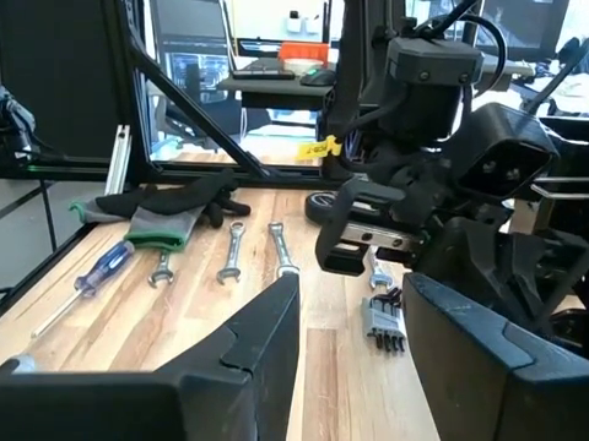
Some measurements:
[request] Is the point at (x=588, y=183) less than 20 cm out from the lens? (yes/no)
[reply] no
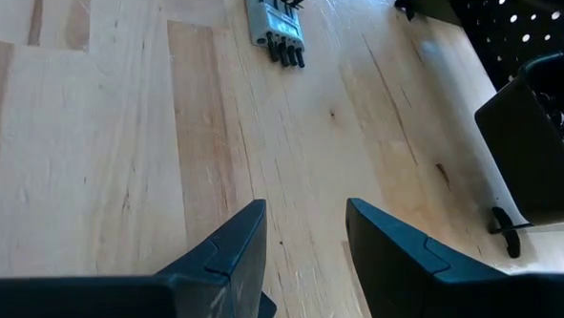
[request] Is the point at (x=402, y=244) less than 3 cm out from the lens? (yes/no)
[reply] no
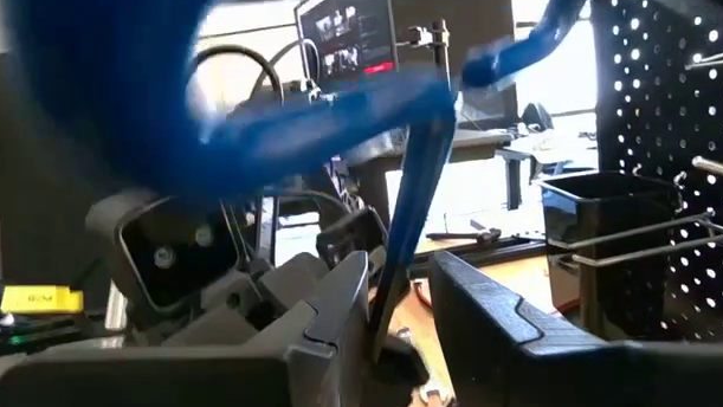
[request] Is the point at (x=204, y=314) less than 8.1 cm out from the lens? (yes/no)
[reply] no
